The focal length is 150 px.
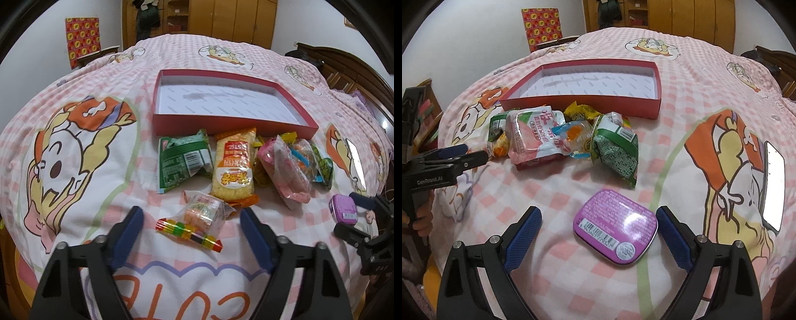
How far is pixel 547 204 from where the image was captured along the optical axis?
0.128 m

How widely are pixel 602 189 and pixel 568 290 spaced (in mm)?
87

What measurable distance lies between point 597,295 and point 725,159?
191 mm

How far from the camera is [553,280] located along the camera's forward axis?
0.084 meters

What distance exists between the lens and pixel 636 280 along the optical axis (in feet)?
0.269

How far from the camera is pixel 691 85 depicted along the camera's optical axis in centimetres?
24.1

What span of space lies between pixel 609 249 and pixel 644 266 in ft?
0.098

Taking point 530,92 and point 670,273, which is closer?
point 670,273

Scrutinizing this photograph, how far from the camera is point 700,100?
20.4 cm

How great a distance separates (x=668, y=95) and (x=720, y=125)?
0.102 meters

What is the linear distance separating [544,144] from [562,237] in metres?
0.093

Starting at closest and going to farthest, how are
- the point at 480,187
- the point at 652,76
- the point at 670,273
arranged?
the point at 670,273 < the point at 480,187 < the point at 652,76

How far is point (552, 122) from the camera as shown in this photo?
6.44 inches

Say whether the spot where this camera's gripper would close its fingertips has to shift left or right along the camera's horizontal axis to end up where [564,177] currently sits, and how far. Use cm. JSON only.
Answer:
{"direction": "left", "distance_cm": 3.7}

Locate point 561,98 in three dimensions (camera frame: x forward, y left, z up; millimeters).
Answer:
(193, 54, 94)

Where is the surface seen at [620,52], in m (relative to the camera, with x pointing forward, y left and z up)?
(0.480, -0.082, 0.457)

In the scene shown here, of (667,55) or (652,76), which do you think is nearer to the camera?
(652,76)

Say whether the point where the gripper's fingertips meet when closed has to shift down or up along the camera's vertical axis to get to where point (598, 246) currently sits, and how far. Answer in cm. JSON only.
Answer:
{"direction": "down", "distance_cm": 2.0}

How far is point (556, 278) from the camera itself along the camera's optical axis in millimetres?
85

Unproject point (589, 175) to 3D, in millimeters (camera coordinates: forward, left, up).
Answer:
(149, 9, -10)

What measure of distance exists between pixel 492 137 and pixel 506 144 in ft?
0.233

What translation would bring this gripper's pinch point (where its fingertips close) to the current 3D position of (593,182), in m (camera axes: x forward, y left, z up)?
(0.014, 0.007, 0.020)

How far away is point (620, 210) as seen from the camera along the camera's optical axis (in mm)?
110

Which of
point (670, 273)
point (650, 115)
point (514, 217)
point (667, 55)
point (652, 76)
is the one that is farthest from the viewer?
point (667, 55)

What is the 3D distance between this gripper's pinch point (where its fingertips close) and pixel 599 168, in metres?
0.043

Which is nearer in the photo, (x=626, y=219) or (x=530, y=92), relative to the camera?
(x=626, y=219)

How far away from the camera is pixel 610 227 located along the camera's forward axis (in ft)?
0.333
